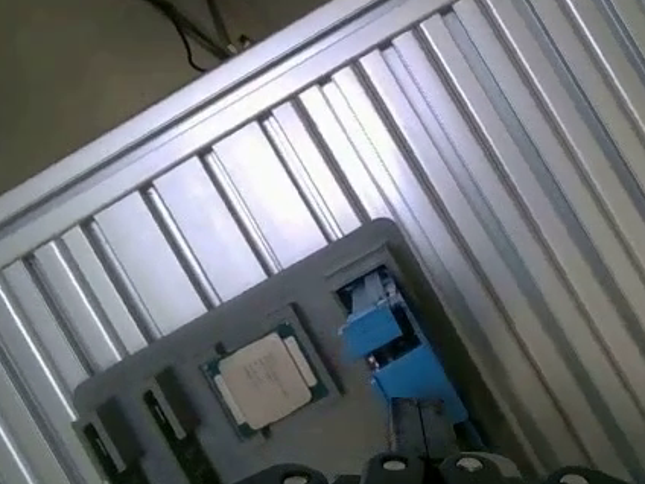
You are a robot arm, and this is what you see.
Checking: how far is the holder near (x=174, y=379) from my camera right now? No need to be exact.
0.32 m.

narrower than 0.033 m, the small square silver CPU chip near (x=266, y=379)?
Nope.

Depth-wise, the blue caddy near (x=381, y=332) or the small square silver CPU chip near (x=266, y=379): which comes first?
The blue caddy.

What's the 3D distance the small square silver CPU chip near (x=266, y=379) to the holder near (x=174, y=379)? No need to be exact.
0.05 m.

